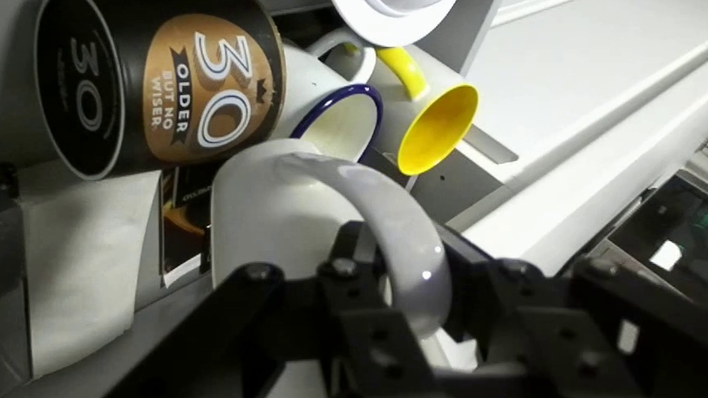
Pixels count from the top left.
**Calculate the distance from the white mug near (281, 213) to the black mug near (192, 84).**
8.2cm

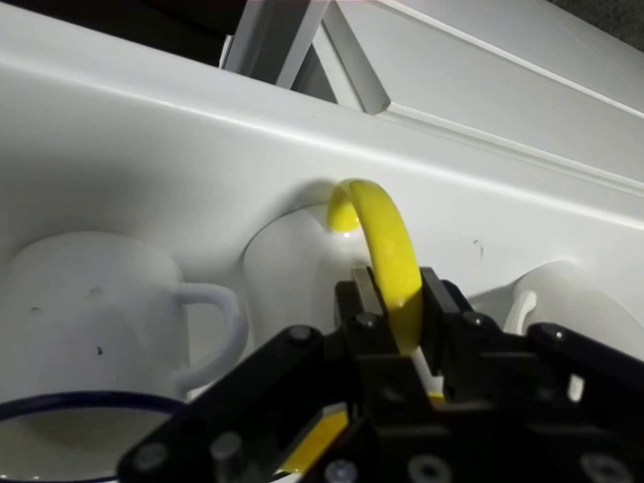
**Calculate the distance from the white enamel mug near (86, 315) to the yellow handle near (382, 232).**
11.1cm

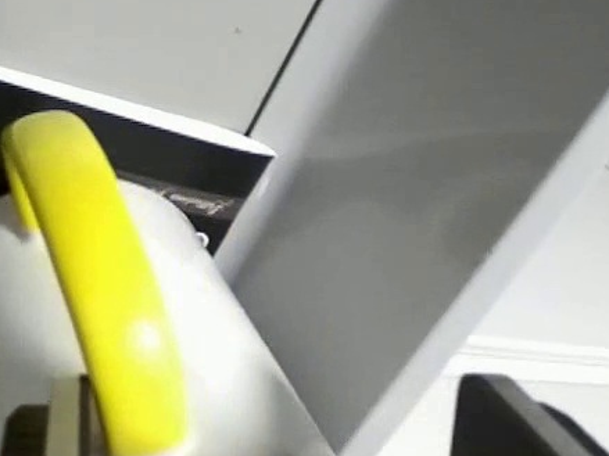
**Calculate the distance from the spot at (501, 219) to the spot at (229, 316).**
6.0cm

